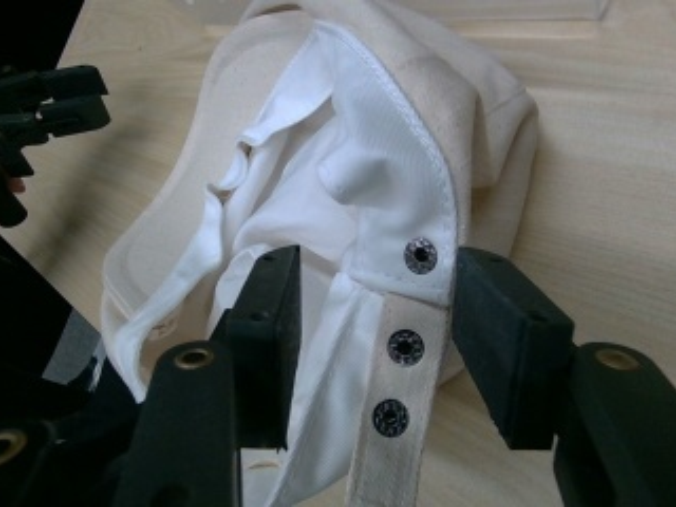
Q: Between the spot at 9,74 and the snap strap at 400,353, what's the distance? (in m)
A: 0.370 meters
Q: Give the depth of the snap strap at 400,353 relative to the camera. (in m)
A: 0.121 meters
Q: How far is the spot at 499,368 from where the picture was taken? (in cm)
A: 7.6 centimeters
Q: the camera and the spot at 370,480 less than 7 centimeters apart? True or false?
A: false
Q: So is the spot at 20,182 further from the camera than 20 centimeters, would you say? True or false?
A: true
